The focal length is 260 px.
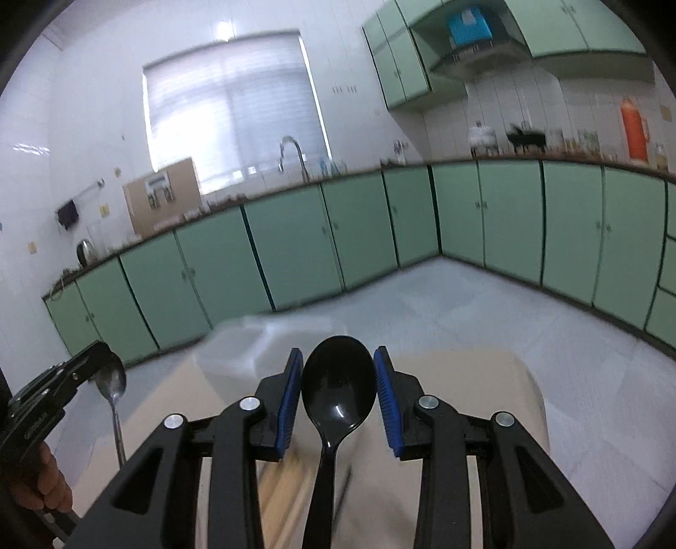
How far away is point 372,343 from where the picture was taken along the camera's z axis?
1.202 m

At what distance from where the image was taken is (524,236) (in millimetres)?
1180

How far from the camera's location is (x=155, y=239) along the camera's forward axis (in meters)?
1.229

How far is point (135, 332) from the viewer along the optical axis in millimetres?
1317

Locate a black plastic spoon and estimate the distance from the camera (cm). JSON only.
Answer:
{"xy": [338, 389], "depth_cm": 9.7}

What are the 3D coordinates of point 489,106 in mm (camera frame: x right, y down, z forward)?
(1195, -1434, 1415)

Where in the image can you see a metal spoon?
(111, 380)

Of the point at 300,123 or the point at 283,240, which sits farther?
the point at 300,123

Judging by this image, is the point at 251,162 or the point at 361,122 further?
the point at 361,122

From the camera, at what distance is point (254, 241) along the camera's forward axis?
1453 millimetres

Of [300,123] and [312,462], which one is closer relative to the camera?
[312,462]

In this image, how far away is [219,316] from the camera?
1510 millimetres

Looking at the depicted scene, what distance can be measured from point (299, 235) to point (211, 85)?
153.7 centimetres

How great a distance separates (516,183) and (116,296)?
2475 mm

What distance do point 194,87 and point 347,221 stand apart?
67.88 inches

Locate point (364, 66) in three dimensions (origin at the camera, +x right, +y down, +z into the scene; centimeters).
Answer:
(24.9, -208.7, 177.4)

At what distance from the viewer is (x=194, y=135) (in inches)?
60.39

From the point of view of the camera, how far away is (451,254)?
1.879m

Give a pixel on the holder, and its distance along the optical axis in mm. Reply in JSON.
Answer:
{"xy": [262, 342], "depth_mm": 221}

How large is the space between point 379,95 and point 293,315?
2.107 metres
